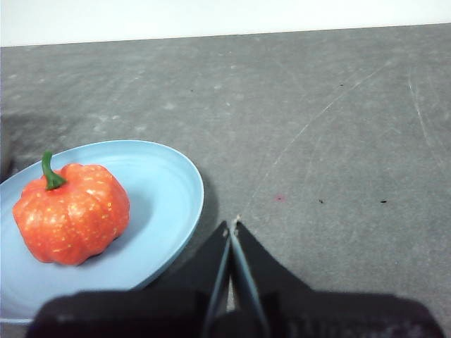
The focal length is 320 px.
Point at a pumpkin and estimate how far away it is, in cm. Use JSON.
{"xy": [70, 211], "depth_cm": 22.6}
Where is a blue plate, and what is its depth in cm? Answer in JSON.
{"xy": [165, 211], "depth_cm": 29.0}
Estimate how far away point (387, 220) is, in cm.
26.5
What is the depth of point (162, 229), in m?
0.27
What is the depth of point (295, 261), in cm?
24.1
